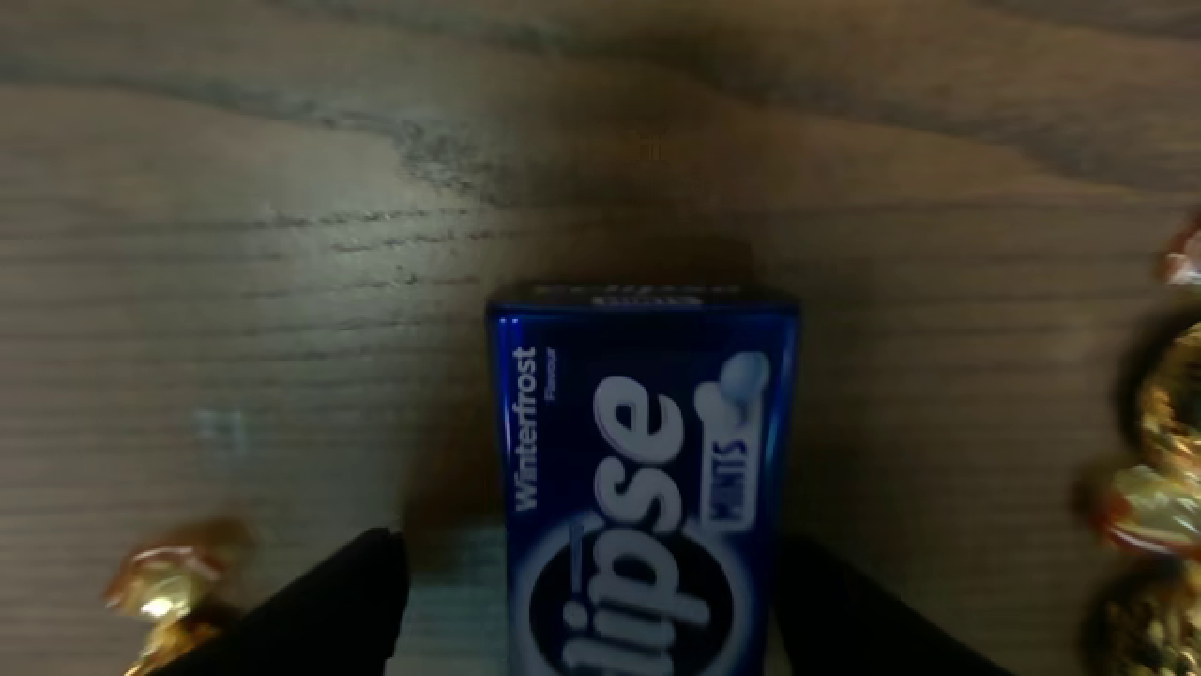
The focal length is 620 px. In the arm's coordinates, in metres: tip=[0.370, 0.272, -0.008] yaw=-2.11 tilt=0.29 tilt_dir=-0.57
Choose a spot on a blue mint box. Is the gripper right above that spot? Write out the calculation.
Blue mint box: at (644, 470)
Going straight down, the gripper lands at: (598, 532)
Offset right in the image: about 0.006 m
Offset up in the image: about 0.020 m
Image right, in the arm's axes = (cos(yaw), sin(yaw)) = (cos(-2.11), sin(-2.11)) = (-0.513, -0.858)
Image up, in the arm's axes = (-sin(yaw), cos(yaw)) = (0.858, -0.513)
Move = offset right * image right + offset up * image up = 0.006 * (-0.513, -0.858) + 0.020 * (0.858, -0.513) = (0.014, -0.015) m
Target = tip + move = (0.370, 0.272) + (0.014, -0.015) = (0.384, 0.257) m
Distance to move = sqrt(0.014^2 + (-0.015)^2) = 0.021 m
Lined up (within 0.02 m)? 0.021 >= 0.02, so no
